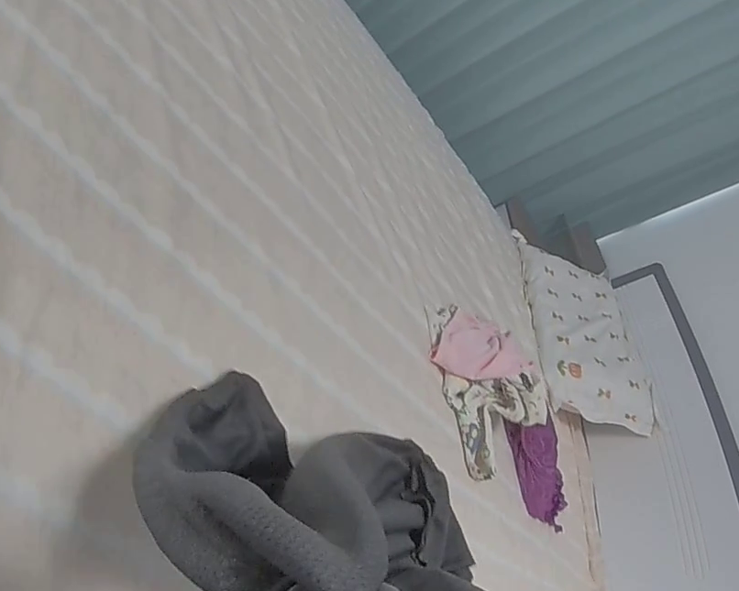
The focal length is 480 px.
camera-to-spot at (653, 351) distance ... 1.45 m
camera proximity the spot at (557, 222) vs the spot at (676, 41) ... The spot at (676, 41)
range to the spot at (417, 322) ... 0.73 m
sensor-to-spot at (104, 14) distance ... 0.41 m
